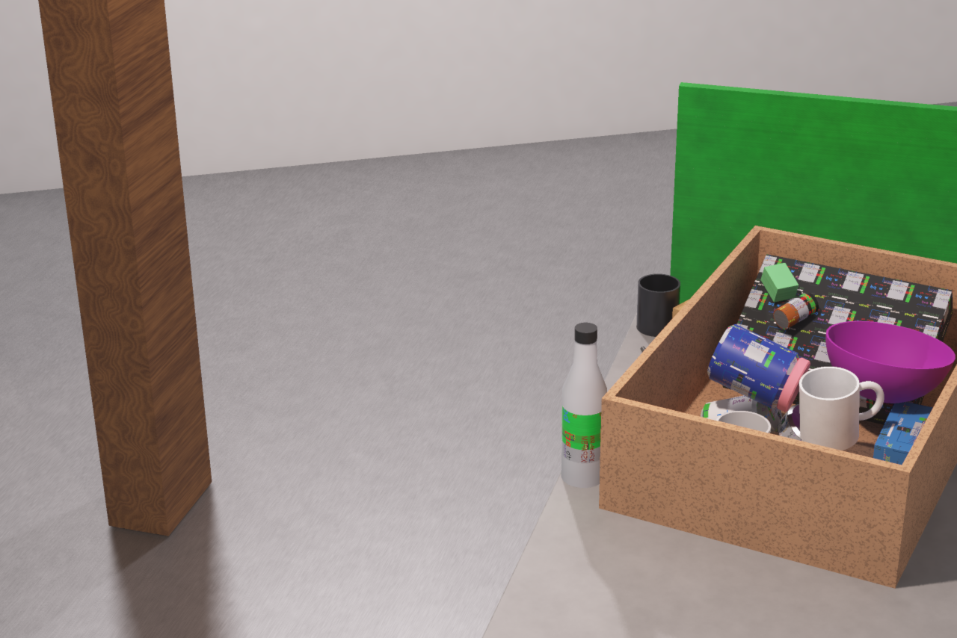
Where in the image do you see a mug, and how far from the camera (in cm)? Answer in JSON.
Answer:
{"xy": [656, 302], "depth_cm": 267.1}

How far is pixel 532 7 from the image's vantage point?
17.948ft

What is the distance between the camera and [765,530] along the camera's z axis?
84.99 inches

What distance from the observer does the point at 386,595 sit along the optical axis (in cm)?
347.3

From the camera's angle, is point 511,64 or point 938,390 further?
point 511,64

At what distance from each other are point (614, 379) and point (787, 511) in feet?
1.662

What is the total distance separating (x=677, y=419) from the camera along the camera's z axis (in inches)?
84.66

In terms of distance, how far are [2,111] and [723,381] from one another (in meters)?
3.506

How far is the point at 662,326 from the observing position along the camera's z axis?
2690 millimetres

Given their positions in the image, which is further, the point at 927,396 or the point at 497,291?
the point at 497,291

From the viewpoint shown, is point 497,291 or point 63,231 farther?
point 63,231

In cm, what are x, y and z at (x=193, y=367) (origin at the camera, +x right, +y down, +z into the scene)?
(-61.7, 10.4, 367.8)

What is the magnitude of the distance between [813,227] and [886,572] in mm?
1023

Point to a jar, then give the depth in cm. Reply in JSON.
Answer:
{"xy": [757, 367], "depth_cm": 227.8}

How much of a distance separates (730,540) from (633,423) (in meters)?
0.196

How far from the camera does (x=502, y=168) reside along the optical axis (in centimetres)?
549.0

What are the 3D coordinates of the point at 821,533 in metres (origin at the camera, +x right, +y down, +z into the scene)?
(0.428, 0.268, 2.122)

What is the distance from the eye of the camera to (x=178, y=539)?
3.658 meters

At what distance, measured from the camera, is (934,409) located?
2157 mm
